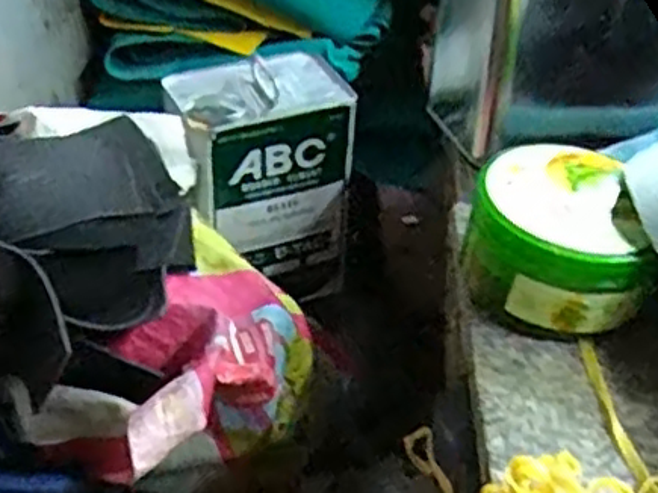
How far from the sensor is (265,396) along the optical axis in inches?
22.80

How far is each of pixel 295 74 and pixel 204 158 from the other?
125 millimetres

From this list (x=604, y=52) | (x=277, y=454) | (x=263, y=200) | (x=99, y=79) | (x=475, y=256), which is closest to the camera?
(x=475, y=256)

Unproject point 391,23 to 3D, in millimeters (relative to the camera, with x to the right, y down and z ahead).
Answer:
(70, -253, 984)

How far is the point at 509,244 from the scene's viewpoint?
43.9 cm

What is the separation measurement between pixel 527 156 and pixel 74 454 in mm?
361

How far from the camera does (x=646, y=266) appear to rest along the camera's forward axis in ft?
1.426

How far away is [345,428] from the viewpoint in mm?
1246

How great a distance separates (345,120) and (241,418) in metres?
0.290

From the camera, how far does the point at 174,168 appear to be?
26.32 inches

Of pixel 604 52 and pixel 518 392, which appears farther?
pixel 604 52

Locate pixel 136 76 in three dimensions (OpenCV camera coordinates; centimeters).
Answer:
(-22.8, -20.2, 102.0)

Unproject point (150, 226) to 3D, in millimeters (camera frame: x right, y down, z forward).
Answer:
(-122, -14, 586)

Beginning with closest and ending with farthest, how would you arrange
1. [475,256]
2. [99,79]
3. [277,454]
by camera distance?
[475,256] → [277,454] → [99,79]

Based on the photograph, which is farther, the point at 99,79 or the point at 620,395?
the point at 99,79

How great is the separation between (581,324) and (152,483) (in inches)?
13.22

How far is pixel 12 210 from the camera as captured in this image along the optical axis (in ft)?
1.771

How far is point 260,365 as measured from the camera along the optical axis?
1.862 ft

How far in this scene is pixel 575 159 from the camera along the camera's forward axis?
1.560 feet

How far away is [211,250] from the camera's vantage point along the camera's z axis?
64.2cm

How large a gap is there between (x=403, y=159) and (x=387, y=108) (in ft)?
0.254
